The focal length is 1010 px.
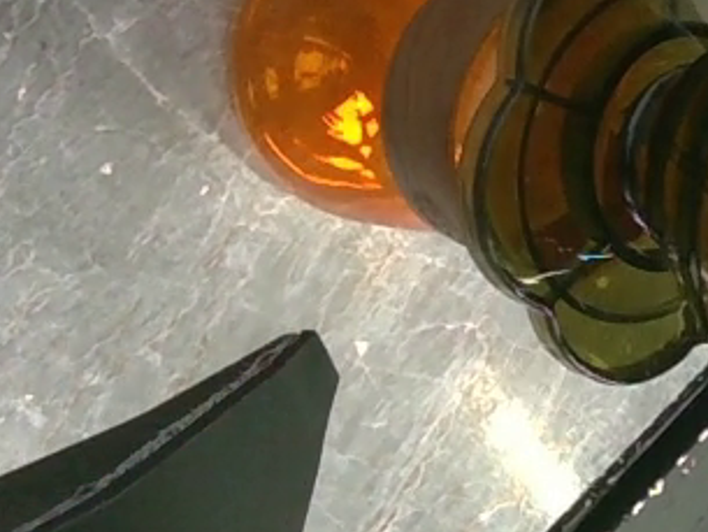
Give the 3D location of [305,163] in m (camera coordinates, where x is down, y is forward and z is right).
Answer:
(-0.028, 0.283, -0.012)

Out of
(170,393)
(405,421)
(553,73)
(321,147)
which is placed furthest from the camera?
(405,421)

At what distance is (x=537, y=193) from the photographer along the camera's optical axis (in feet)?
0.583

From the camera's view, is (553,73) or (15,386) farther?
(15,386)

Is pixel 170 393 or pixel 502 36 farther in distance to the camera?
pixel 170 393

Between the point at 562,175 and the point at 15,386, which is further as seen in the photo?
the point at 15,386

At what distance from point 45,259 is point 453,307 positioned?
127 millimetres

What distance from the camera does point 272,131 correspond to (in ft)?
0.935

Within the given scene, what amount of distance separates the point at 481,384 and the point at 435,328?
3.2 centimetres

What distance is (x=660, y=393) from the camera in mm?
404

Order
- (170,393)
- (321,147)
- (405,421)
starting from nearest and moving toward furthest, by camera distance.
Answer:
(321,147) → (170,393) → (405,421)

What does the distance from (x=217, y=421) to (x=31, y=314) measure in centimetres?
18.7

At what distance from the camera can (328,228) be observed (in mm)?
318

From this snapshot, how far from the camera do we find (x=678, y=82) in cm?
16.0

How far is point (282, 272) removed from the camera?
31.5 cm

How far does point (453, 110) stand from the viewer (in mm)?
187

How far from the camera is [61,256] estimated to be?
28.8 cm

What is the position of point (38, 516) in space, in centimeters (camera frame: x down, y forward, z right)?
(2.0, 9.1, -2.4)

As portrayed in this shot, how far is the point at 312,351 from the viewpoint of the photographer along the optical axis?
14.7cm

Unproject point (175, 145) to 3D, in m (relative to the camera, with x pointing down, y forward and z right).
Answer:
(-0.033, 0.291, -0.046)

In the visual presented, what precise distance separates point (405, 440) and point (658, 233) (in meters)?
0.205

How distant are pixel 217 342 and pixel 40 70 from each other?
90mm

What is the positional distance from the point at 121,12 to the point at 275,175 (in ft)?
0.193
